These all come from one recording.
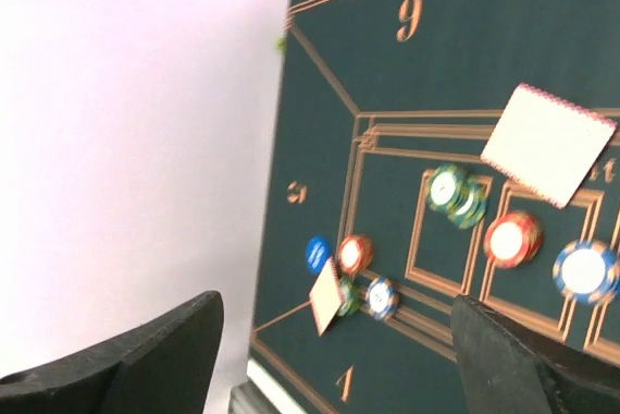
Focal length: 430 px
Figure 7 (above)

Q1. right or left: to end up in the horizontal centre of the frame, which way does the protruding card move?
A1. left

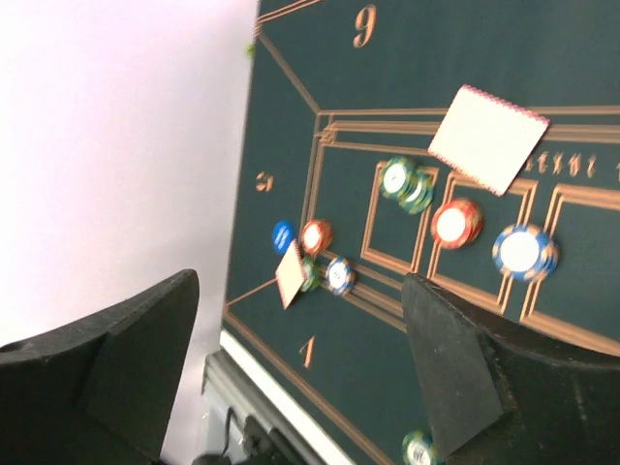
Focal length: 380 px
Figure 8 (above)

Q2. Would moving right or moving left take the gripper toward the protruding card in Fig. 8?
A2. right

